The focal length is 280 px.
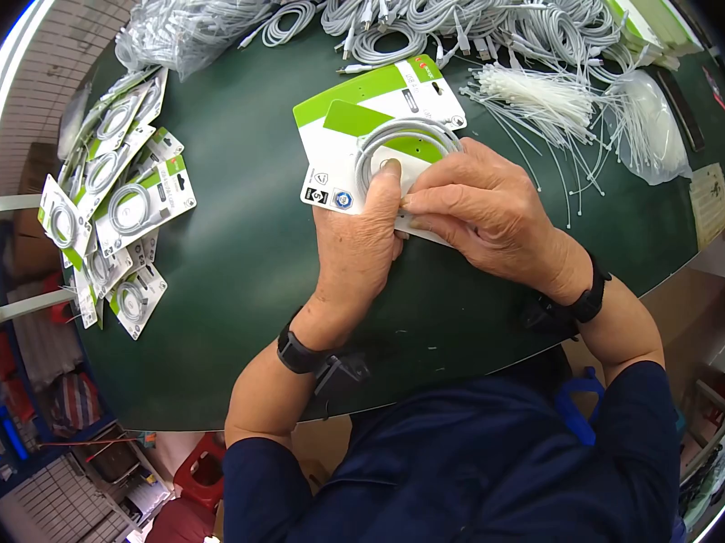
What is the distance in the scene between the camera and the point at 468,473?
172 millimetres

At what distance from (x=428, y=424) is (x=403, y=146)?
273 mm

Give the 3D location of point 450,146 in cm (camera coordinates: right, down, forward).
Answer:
(6.7, -9.5, 19.0)

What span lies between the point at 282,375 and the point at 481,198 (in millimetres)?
238

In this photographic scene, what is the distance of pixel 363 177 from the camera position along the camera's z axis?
21.0cm

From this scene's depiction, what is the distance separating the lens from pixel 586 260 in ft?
0.654

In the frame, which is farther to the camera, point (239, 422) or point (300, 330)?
point (239, 422)

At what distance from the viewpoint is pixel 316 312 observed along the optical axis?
0.758ft

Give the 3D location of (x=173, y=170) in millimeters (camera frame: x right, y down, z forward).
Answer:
(-286, -159, 335)

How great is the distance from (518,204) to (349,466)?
285mm

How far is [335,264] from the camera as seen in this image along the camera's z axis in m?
0.215

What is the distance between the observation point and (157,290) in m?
0.384

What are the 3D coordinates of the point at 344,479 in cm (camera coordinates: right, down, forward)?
(-1.4, 18.0, 19.4)

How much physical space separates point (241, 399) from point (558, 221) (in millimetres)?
424

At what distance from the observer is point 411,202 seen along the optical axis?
0.662 feet

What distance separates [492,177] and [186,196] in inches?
15.49

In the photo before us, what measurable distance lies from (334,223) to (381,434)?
227mm

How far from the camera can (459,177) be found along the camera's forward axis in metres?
0.177

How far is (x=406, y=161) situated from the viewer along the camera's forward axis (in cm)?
22.2
